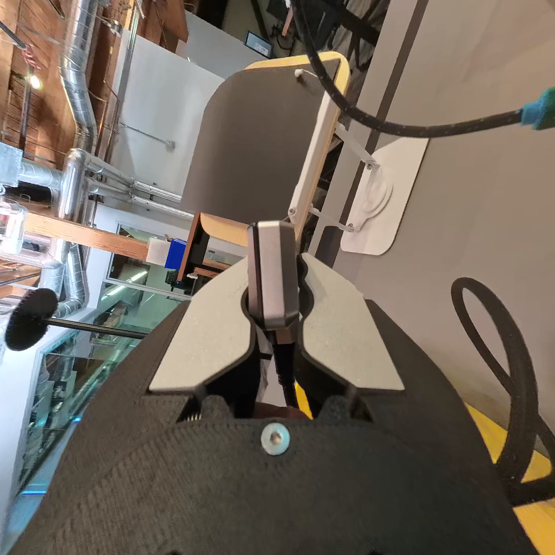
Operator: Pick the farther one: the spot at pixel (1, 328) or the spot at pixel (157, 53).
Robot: spot at pixel (157, 53)
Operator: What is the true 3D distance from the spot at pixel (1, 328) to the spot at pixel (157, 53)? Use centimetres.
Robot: 444.5
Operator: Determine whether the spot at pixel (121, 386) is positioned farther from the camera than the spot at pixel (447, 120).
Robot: no
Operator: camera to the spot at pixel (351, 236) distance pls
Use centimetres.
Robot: 51.2
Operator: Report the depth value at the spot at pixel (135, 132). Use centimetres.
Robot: 390.2
